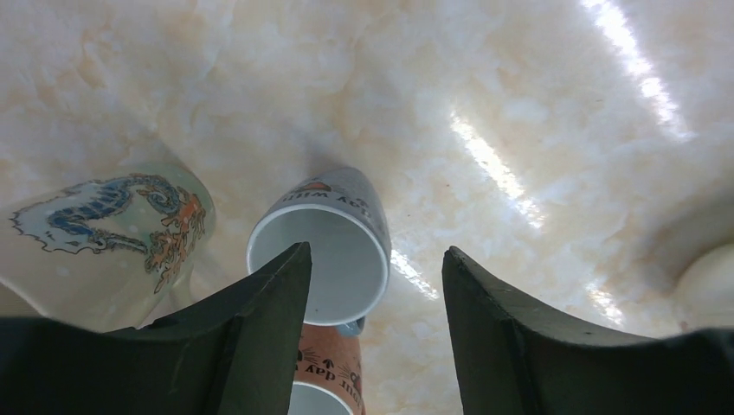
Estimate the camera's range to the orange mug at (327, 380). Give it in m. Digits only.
0.214

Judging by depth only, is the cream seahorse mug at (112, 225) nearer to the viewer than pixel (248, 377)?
No

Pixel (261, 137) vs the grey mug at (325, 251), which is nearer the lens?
grey mug at (325, 251)

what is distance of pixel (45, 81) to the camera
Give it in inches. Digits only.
9.6

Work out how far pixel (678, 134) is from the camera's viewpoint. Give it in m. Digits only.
0.218

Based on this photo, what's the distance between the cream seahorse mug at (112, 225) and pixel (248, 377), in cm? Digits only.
14.6

